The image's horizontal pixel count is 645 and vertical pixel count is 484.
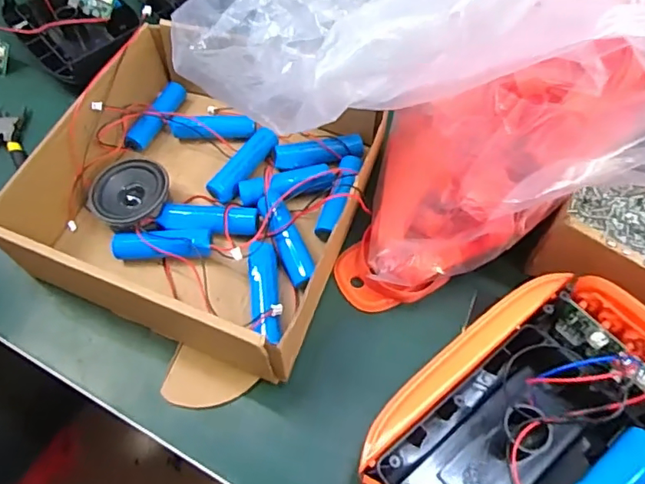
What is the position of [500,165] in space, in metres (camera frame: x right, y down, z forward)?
(0.101, -0.046, 0.302)

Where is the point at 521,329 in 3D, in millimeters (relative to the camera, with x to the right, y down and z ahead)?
(106, 44, 297)

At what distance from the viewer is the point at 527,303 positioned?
293 mm

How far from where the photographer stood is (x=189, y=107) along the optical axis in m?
0.412

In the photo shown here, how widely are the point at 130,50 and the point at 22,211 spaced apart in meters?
0.147

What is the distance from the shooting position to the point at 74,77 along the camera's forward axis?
40.5 cm

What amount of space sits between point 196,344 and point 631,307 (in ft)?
0.785

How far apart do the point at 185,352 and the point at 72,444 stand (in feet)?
2.695

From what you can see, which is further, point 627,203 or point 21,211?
point 627,203

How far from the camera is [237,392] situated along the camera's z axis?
31.7 centimetres

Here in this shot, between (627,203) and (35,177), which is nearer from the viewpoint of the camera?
(35,177)

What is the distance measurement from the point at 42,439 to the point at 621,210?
641 mm

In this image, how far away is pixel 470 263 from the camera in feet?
1.089

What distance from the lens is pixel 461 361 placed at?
28.3cm

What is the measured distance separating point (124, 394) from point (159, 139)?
0.195 m

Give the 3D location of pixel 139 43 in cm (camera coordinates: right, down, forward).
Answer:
(-14.6, -15.9, 37.9)

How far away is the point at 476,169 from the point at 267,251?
13.7 cm

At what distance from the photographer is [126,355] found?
12.99 inches

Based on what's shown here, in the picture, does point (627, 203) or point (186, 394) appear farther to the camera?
point (627, 203)

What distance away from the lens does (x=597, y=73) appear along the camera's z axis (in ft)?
0.931

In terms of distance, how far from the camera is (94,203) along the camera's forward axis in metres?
0.337
